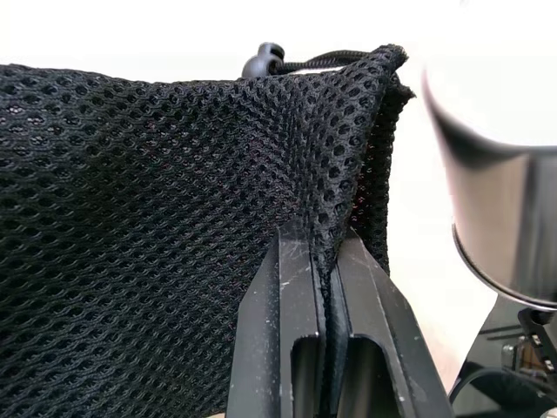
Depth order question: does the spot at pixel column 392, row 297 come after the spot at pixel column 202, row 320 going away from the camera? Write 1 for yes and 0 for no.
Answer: 0
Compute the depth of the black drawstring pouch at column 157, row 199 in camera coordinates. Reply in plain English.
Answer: From where the picture was taken, the black drawstring pouch at column 157, row 199 is about 0.098 metres away.
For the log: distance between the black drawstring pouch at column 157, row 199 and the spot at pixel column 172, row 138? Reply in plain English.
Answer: The real-world distance between the black drawstring pouch at column 157, row 199 and the spot at pixel column 172, row 138 is approximately 0.018 metres.
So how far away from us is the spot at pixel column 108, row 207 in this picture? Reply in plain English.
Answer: The spot at pixel column 108, row 207 sits 0.090 metres from the camera.
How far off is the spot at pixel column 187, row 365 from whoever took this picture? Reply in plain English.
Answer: Looking through the camera, the spot at pixel column 187, row 365 is about 0.105 metres away.
